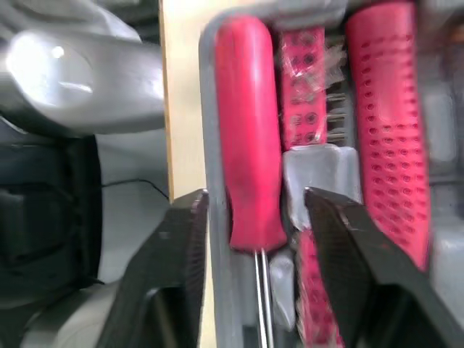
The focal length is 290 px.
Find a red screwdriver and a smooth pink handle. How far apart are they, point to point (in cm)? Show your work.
Red screwdriver: pixel (245, 80), depth ≈ 11.2 cm
Smooth pink handle: pixel (380, 30), depth ≈ 10.9 cm
Offset in the image plane ≈ 5.6 cm
Depth offset = 11.2 − 10.9 = 0.3 cm
Distance = √(offset in the image plane² + depth offset²) = √(5.6² + 0.3²) = 5.6 cm
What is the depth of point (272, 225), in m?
0.116
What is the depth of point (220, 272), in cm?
12.4
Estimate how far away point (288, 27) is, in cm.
11.6
